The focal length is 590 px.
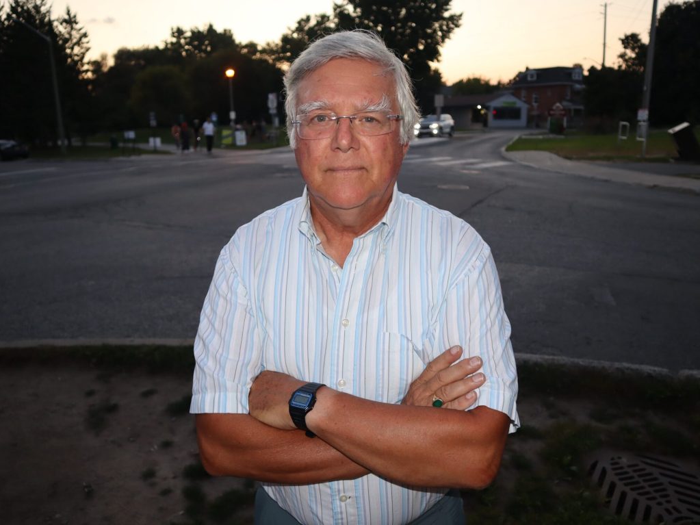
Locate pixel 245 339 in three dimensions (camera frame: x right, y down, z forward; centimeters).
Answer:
(-35, 26, 197)

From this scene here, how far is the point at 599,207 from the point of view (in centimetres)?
1179

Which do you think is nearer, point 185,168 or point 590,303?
point 590,303

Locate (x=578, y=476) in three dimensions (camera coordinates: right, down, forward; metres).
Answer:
(1.29, 1.21, 3.34)

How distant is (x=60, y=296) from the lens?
6619mm

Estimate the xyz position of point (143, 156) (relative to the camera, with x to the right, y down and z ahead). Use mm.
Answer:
(-11143, -5719, 31930)

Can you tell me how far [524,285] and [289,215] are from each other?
17.0 feet

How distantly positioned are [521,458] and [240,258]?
2281 mm

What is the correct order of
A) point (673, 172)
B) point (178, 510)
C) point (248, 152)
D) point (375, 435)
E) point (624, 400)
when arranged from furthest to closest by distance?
1. point (248, 152)
2. point (673, 172)
3. point (624, 400)
4. point (178, 510)
5. point (375, 435)

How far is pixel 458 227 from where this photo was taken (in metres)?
2.04

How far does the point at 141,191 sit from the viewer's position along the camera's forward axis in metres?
14.5

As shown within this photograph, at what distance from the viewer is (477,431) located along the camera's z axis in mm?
1746

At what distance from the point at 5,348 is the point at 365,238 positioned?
417 centimetres

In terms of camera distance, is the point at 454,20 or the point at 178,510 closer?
the point at 178,510

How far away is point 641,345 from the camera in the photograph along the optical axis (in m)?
5.13

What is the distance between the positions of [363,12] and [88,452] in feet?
235

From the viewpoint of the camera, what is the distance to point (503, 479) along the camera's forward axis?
10.9ft

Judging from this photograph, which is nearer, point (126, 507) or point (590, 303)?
point (126, 507)

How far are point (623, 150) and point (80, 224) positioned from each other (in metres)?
23.2

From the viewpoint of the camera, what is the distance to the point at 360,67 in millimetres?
1925

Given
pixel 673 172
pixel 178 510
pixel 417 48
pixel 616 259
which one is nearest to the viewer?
pixel 178 510

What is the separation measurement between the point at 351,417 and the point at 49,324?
197 inches

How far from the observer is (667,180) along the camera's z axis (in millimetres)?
16255
